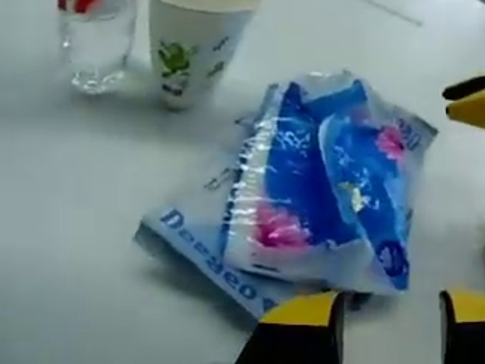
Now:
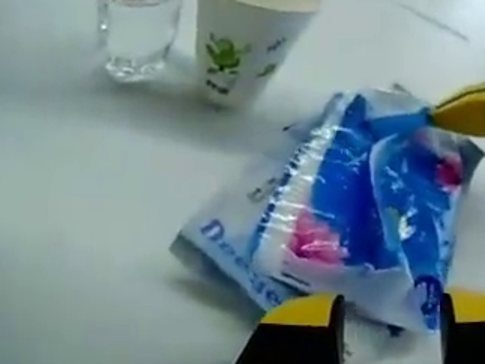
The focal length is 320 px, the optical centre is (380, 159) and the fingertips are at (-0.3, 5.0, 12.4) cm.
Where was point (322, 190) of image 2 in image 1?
[274, 179]
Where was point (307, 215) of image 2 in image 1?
[265, 205]
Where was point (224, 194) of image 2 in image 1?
[182, 186]
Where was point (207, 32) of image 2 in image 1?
[158, 39]
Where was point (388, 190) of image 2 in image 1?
[336, 165]
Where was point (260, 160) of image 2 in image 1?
[214, 152]
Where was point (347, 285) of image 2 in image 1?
[312, 263]
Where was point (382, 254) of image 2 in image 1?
[340, 229]
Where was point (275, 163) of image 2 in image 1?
[228, 155]
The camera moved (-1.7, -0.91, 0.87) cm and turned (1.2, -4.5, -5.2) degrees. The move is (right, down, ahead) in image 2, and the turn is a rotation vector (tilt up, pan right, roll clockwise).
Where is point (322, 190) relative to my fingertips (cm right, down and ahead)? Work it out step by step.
Match in image 1: (274, 179)
Lens distortion: too large to triangulate
Depth: about 16.7 cm
Right of the camera = (x - centre x) * depth / focal length = (322 - 380) * 16.7 / 320 = -3.0 cm
Down from the camera = (y - centre y) * depth / focal length = (190 - 159) * 16.7 / 320 = 1.6 cm
From the fingertips = (right, down, depth) - fingertips = (-3.0, 1.6, 16.7) - (-0.3, 5.0, 12.4) = (-2.7, -3.4, 4.3) cm
Is that point where the fingertips would close? no
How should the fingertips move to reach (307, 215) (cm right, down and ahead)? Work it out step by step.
Match in image 1: (265, 205)
Lens distortion: too large to triangulate
Depth: about 15.5 cm
Right of the camera: about -3.7 cm
Down from the camera: about 2.8 cm
From the fingertips = (right, down, depth) - fingertips = (-3.7, 2.8, 15.5) - (-0.3, 5.0, 12.4) = (-3.4, -2.2, 3.1) cm
Is that point where the fingertips would close? no
